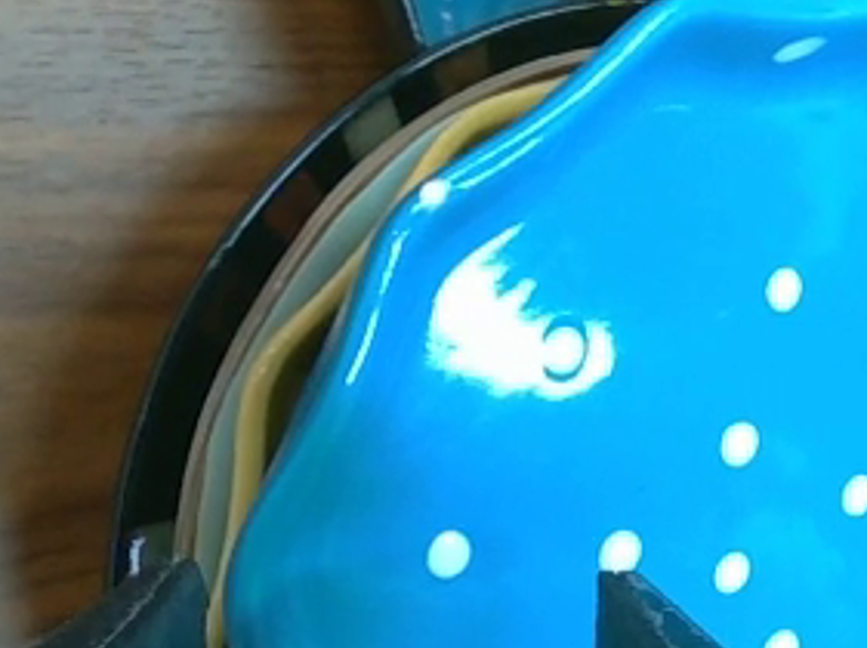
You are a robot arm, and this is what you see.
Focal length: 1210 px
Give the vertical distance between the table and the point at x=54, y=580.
0.0 cm.
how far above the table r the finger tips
11.3 cm.
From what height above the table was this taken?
24.1 cm.
